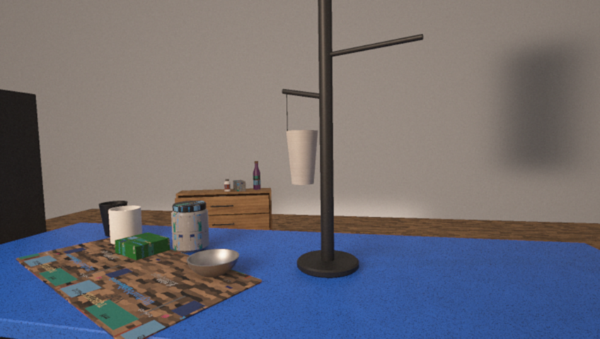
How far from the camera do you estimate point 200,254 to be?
0.63 metres

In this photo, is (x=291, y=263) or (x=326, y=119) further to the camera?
(x=291, y=263)

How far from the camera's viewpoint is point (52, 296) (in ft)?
1.72

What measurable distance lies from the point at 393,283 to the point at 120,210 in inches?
26.99

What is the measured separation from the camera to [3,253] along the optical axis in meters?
0.75

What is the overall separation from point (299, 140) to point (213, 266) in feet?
0.92

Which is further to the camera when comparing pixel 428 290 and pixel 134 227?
pixel 134 227

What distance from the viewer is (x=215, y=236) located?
84.9 centimetres

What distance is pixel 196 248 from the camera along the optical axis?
720 millimetres

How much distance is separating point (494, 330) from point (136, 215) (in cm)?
76.2

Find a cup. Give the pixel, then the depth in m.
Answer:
(302, 155), 0.652 m

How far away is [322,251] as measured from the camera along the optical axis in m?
0.62

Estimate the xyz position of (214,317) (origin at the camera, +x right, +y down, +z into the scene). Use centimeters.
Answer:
(-11.8, 20.4, 45.2)

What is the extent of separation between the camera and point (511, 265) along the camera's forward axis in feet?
2.04

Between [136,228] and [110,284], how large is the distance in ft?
0.87

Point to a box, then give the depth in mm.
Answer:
(142, 246), 686 mm

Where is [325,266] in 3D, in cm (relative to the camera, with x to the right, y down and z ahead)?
(4.7, 17.6, 59.4)

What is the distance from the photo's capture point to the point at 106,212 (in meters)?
0.85

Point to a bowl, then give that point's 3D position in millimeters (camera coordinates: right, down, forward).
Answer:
(211,260), at (-170, 175, 635)

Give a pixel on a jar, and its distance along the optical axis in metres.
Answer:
(189,226), 0.711 metres

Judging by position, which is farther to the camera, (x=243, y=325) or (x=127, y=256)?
(x=127, y=256)
